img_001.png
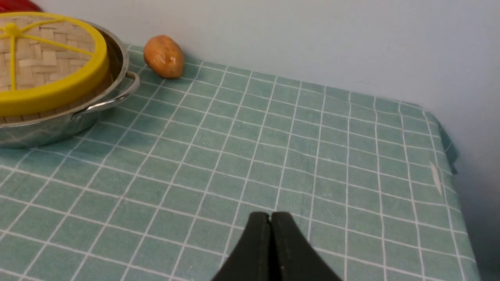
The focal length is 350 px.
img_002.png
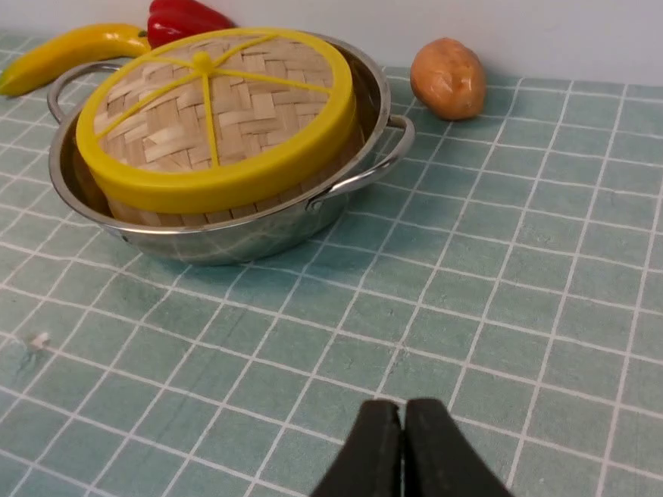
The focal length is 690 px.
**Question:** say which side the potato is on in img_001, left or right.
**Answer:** Left.

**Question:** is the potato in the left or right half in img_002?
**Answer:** Right.

